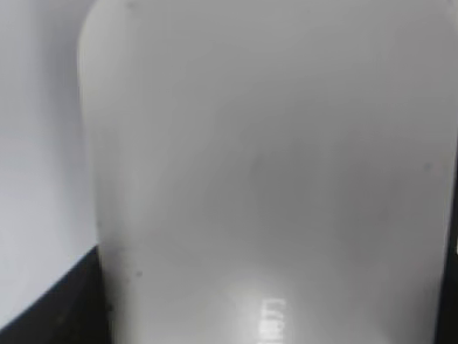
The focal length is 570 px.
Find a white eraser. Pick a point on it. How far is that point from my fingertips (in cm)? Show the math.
Where the fingertips would meet: pixel (270, 279), depth ~ 12.1 cm
White eraser: pixel (268, 157), depth ~ 9.4 cm
Forward = object depth - fingertip depth = 9.4 - 12.1 = -2.7 cm
Right of the fingertips ~ 0.0 cm
Down from the fingertips ~ -2.6 cm
Straight-line distance = sqrt(forward**2 + right**2 + down**2) = sqrt((-2.7)**2 + 0.0**2 + (-2.6)**2) = 3.7 cm
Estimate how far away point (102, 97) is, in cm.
9.3
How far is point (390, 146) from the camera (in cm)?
9.4
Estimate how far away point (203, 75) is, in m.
0.091
